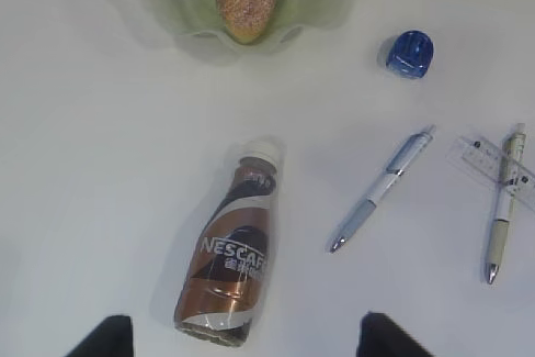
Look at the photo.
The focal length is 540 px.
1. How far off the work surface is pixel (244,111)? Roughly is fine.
approx. 0 mm
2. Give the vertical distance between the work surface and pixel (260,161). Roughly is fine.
approx. 34 mm
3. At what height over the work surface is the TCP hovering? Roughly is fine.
approx. 322 mm
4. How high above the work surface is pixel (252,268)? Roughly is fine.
approx. 51 mm
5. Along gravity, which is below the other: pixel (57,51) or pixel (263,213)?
pixel (57,51)
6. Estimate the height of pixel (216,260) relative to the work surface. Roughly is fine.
approx. 57 mm
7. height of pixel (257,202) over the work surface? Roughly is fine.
approx. 42 mm
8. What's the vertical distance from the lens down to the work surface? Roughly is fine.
approx. 447 mm
